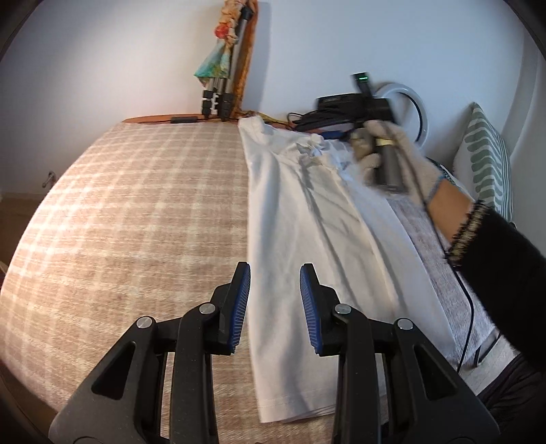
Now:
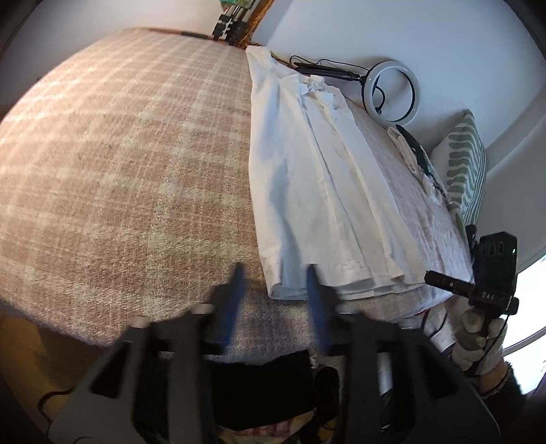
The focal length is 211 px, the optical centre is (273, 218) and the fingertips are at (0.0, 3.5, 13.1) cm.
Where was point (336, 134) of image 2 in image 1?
[347, 206]
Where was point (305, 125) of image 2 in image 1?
[310, 213]
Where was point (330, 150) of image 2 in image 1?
[343, 234]
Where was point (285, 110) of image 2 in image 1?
[285, 199]
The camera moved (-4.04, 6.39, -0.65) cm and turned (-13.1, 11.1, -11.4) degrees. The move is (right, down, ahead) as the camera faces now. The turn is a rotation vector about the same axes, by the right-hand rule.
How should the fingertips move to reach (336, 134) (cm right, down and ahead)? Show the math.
Match in image 1: (347, 206)
Lens distortion: too large to triangulate
Estimated depth ≈ 31.3 cm
Right of the camera ≈ 10.3 cm
Down from the camera ≈ -13.6 cm
Offset = (right, down, depth) − fingertips = (10.3, -13.6, 31.3) − (0.0, 3.5, 13.1) = (10.3, -17.1, 18.2) cm
If I closed now, would that point be between the fingertips? no
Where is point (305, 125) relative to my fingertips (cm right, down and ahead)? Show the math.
Match in image 1: (310, 213)
Lens distortion: too large to triangulate
Estimated depth ≈ 25.9 cm
Right of the camera ≈ 4.3 cm
Down from the camera ≈ -12.3 cm
Offset = (right, down, depth) − fingertips = (4.3, -12.3, 25.9) − (0.0, 3.5, 13.1) = (4.3, -15.8, 12.8) cm
If I closed now, would that point be between the fingertips? no
